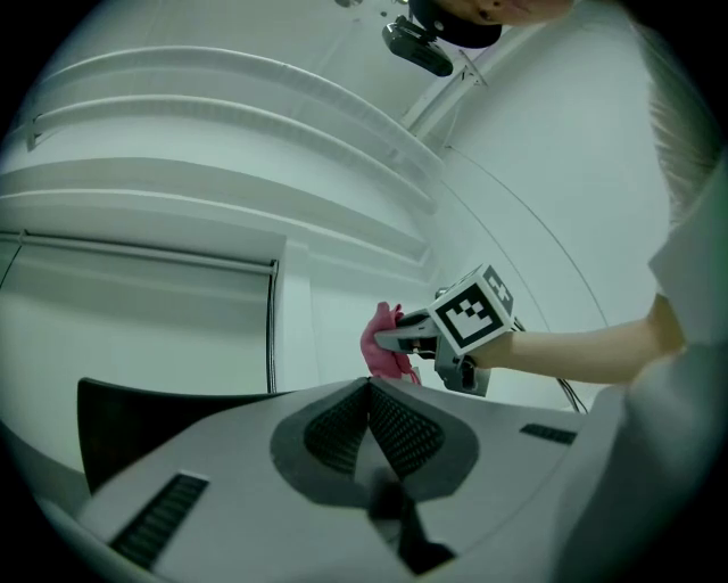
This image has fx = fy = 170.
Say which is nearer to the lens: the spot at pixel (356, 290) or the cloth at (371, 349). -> The cloth at (371, 349).
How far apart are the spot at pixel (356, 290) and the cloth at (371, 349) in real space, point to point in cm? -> About 48.3cm.
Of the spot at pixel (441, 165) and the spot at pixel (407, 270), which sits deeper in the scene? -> The spot at pixel (407, 270).
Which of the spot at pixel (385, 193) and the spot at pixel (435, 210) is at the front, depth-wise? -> The spot at pixel (435, 210).
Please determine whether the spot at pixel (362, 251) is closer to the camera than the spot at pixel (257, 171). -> Nope.
